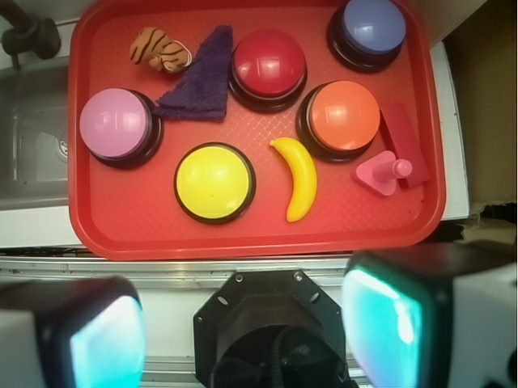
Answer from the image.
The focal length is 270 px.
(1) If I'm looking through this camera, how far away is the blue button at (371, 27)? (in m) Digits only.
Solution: 0.268
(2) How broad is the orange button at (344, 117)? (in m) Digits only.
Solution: 0.075
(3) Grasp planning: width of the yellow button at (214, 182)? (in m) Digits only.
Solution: 0.080
